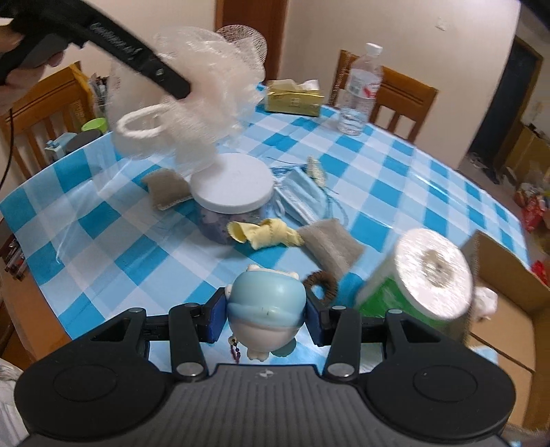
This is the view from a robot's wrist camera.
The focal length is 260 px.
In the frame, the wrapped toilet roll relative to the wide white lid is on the right.
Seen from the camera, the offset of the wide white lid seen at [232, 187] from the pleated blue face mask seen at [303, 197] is 9 centimetres to the left, 0 centimetres up and 6 centimetres back.
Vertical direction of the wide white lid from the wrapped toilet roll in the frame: up
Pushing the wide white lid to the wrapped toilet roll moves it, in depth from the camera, closer
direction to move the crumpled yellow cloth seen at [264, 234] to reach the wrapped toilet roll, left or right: right
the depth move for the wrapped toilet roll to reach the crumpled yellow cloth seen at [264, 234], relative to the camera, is farther
